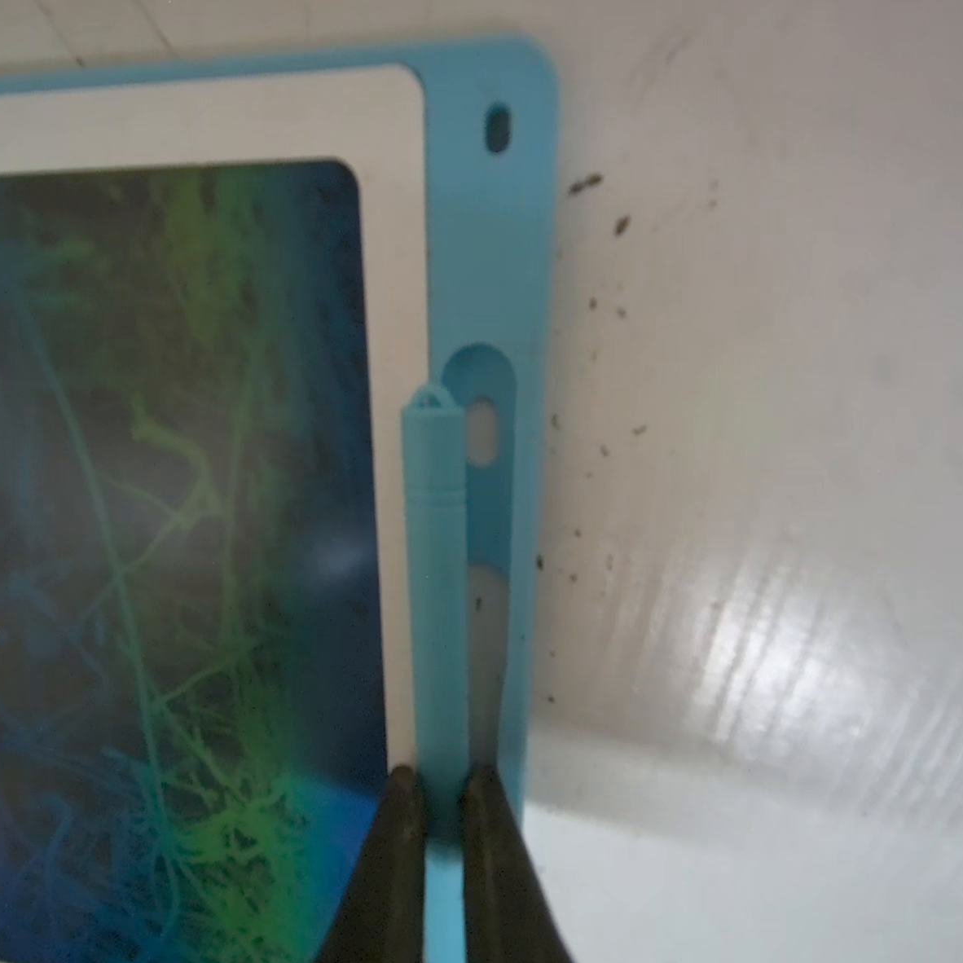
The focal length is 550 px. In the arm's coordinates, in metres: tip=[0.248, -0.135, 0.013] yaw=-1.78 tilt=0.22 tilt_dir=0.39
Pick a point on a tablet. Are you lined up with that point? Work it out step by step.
Tablet: at (478, 211)
Spot straight below the gripper: (444, 796)
Error right in the picture ≈ 0.005 m
Error up in the picture ≈ 0.088 m
Picture right, in the arm's axes = (cos(yaw), sin(yaw)) = (cos(-1.78), sin(-1.78)) = (-0.208, -0.978)
Picture up, in the arm's axes = (-sin(yaw), cos(yaw)) = (0.978, -0.208)
Move = error right · picture right + error up · picture up = 0.005 · (-0.208, -0.978) + 0.088 · (0.978, -0.208) = (0.085, -0.023) m
Target = tip + move = (0.248, -0.135) + (0.085, -0.023) = (0.333, -0.158) m
Distance to move = √(0.085² + (-0.023)²) = 0.088 m
Lined up (within 0.02 m)? 0.088 ≥ 0.02, so no
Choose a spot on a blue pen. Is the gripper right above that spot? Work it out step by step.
Blue pen: at (433, 592)
Spot straight below the gripper: (444, 796)
Error right in the picture ≈ -0.001 m
Error up in the picture ≈ 0.038 m
Picture right, in the arm's axes = (cos(yaw), sin(yaw)) = (cos(-1.78), sin(-1.78)) = (-0.208, -0.978)
Picture up, in the arm's axes = (-sin(yaw), cos(yaw)) = (0.978, -0.208)
Move = error right · picture right + error up · picture up = -0.001 · (-0.208, -0.978) + 0.038 · (0.978, -0.208) = (0.037, -0.007) m
Target = tip + move = (0.248, -0.135) + (0.037, -0.007) = (0.285, -0.142) m
Distance to move = √(0.037² + (-0.007)²) = 0.038 m
Lined up (within 0.02 m)? 0.038 ≥ 0.02, so no
